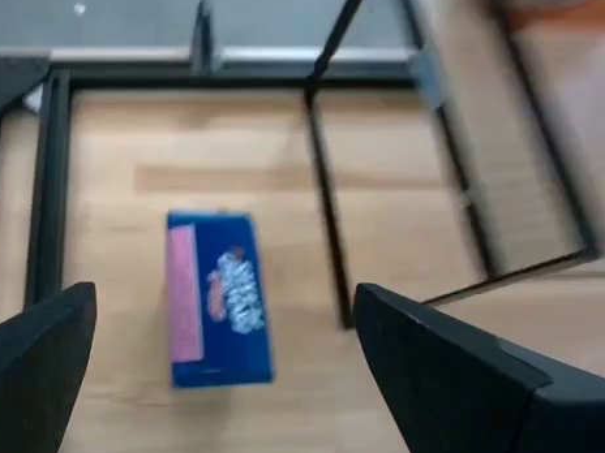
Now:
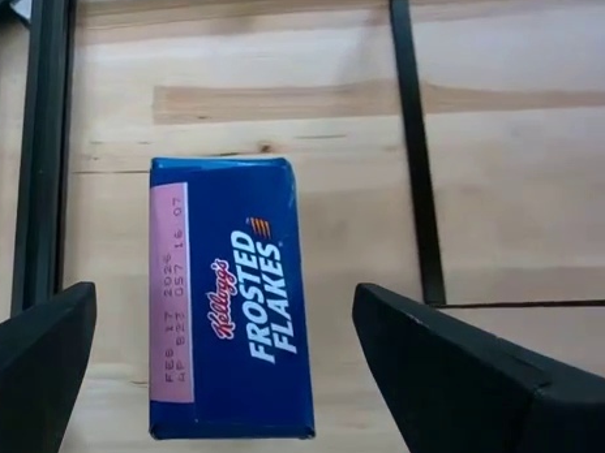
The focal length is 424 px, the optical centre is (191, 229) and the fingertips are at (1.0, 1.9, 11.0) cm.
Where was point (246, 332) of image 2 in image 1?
[230, 316]
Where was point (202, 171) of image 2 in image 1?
[201, 218]
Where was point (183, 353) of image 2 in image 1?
[192, 328]
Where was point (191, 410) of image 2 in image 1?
[199, 364]
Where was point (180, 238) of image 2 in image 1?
[190, 262]
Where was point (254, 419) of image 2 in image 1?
[239, 369]
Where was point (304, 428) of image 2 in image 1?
[267, 374]
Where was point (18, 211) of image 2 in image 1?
[29, 256]
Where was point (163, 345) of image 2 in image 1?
[178, 325]
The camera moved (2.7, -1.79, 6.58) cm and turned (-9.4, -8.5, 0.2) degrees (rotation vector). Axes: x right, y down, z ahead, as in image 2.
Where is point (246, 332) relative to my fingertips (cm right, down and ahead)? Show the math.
Match in image 1: (230, 316)
Lens distortion: small
Corrected for the turn = (230, 316) rotated by (9.4, 8.5, -0.2) degrees = (294, 246)
Parallax in y = 246 - 332 = -86 px
Pixels from centre = 246 - 229 = 17 px
Depth = (focal length · move down - pixels from centre · move ahead) / parallax = (424 · (-1.79) - 17 · 6.58) / (-86) = (-758.96 - 111.86) / (-86) = -870.82 / (-86) = 10.1 cm
Right of the camera = (x - centre x) · depth / focal length = (246 - 191) · 10.1 / 424 = 1.3 cm
Down from the camera = (y - centre y) · depth / focal length = (332 - 229) · 10.1 / 424 = 2.5 cm
Offset = (right, down, depth) - fingertips = (1.3, 2.5, 10.1) - (1.0, 1.9, 11.0) = (0.3, 0.6, -0.9) cm
Would closing now pinch that exact spot? yes
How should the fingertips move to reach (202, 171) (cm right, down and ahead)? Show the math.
Match in image 1: (201, 218)
Lens distortion: small
Corrected for the turn = (201, 218) rotated by (9.4, 8.5, -0.2) degrees = (265, 146)
Parallax in x = 265 - 202 = 63 px
Pixels from centre = 265 - 191 = 74 px
Depth = (focal length · move right - pixels from centre · move ahead) / parallax = (424 · 2.7 - 74 · 6.58) / 63 = (1144.8 - 486.92) / 63 = 657.88 / 63 = 10.4 cm
Right of the camera = (x - centre x) · depth / focal length = (202 - 191) · 10.4 / 424 = 0.3 cm
Down from the camera = (y - centre y) · depth / focal length = (171 - 229) · 10.4 / 424 = -1.4 cm
Offset = (right, down, depth) - fingertips = (0.3, -1.4, 10.4) - (1.0, 1.9, 11.0) = (-0.7, -3.3, -0.6) cm
Would closing now pinch that exact spot? no
